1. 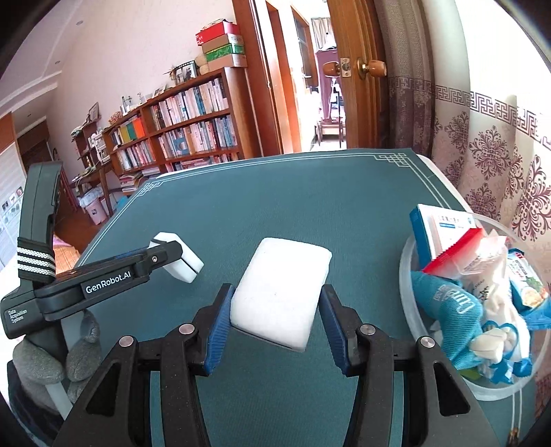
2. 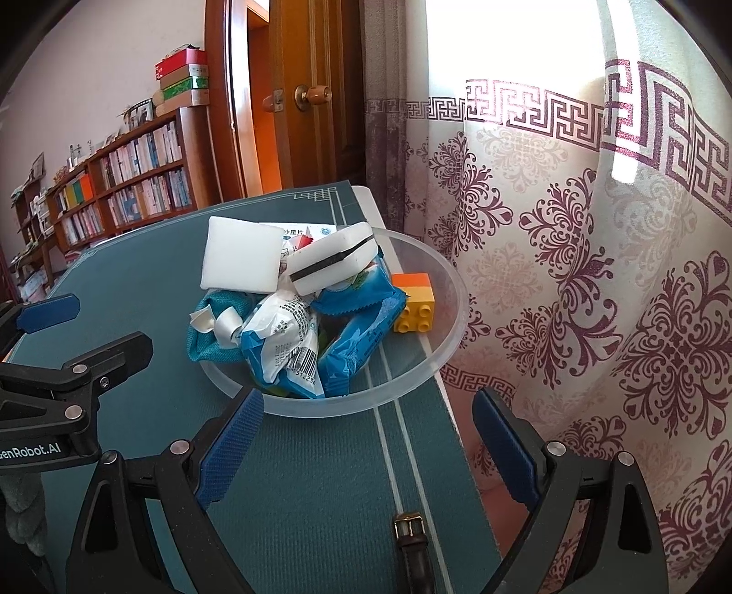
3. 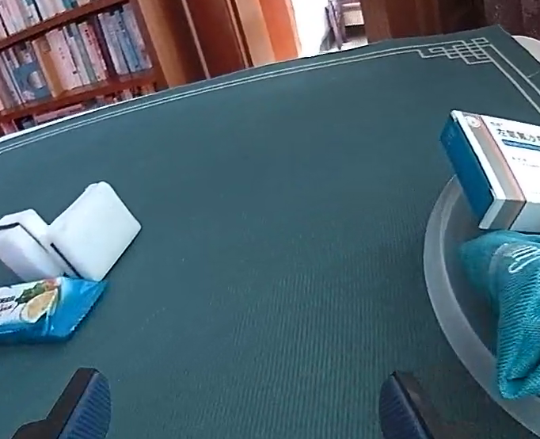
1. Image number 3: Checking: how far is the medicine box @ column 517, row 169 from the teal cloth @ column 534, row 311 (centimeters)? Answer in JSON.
{"result_cm": 10.1}
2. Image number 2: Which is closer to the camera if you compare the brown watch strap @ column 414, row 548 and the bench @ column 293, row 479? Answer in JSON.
{"result": "brown watch strap"}
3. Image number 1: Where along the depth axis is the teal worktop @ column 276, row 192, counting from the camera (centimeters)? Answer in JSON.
{"result_cm": 36.3}
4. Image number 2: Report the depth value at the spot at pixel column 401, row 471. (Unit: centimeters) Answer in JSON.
{"result_cm": 14.4}
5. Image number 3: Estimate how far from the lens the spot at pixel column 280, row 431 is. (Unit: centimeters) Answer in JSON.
{"result_cm": 19.5}
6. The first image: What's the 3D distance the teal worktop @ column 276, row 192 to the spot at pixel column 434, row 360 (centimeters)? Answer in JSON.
{"result_cm": 33.9}
